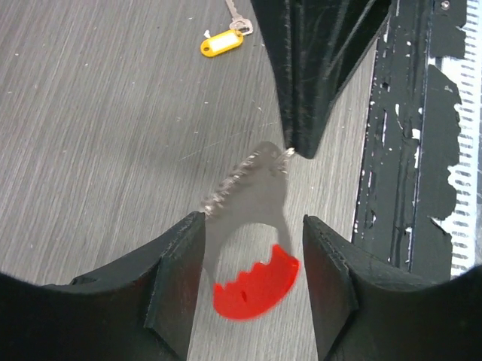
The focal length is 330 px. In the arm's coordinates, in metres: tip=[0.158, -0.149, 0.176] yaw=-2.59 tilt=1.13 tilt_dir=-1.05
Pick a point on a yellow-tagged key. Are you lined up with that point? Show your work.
Yellow-tagged key: pixel (221, 43)
Going straight down, the gripper lands at: (244, 245)
Error right in the image: about -0.026 m
Error up in the image: about 0.214 m
Image right, in the arm's axes = (cos(yaw), sin(yaw)) = (cos(-2.59), sin(-2.59)) = (-0.852, -0.524)
Image up, in the arm's axes = (-sin(yaw), cos(yaw)) = (0.524, -0.852)
Move = error right * image right + error up * image up = -0.026 * (-0.852, -0.524) + 0.214 * (0.524, -0.852) = (0.134, -0.169) m
Target = tip + move = (0.158, -0.149) + (0.134, -0.169) = (0.292, -0.318) m
Distance to move = sqrt(0.134^2 + (-0.169)^2) = 0.216 m
Lined up (within 0.02 m)? 0.216 >= 0.02, so no
